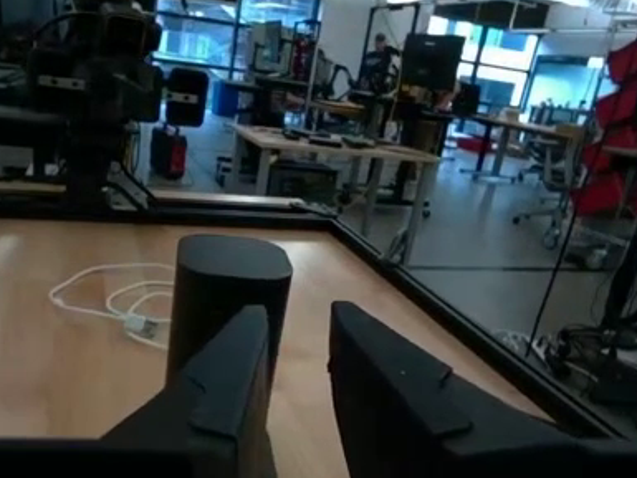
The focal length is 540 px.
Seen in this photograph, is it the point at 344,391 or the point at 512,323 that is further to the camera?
the point at 512,323

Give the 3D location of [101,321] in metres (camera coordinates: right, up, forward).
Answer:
(-0.196, -0.075, 0.462)

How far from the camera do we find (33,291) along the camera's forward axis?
485 mm

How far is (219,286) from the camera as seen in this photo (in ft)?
0.781

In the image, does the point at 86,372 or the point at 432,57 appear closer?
the point at 86,372

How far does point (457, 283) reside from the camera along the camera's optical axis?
3515mm

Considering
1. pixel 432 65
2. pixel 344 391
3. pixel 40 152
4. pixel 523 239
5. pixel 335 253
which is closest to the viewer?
pixel 344 391

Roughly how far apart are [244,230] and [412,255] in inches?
125.67

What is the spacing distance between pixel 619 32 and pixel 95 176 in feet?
19.209

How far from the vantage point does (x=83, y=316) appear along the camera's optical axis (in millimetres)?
462

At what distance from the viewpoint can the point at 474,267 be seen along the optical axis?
389.5 centimetres

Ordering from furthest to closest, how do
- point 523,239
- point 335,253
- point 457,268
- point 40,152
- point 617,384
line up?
point 523,239 > point 457,268 > point 617,384 > point 40,152 > point 335,253

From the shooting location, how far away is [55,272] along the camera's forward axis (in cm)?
53.6

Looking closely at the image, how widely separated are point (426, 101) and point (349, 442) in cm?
445.3

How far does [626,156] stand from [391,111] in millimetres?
2118

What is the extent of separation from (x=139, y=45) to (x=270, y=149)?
8.378 ft

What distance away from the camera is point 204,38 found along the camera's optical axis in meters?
5.030

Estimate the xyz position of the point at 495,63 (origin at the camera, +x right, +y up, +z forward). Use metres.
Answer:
(1.786, 1.800, 5.732)

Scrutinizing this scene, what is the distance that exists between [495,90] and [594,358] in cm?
374.2

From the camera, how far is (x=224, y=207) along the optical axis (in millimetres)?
845

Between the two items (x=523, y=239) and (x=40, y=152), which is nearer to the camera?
(x=40, y=152)

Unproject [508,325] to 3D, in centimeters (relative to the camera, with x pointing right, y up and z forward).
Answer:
(101.3, -46.5, 305.9)

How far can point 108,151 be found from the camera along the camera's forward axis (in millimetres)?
685
